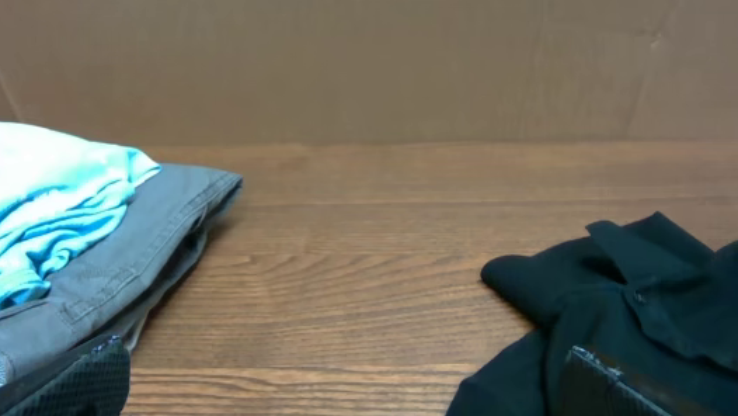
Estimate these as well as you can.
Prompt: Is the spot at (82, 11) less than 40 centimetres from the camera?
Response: No.

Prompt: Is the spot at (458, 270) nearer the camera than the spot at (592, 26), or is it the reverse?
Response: The spot at (458, 270).

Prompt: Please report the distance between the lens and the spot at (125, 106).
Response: About 57.9 centimetres.

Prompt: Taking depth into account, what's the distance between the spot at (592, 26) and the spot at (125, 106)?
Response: About 59.0 centimetres.

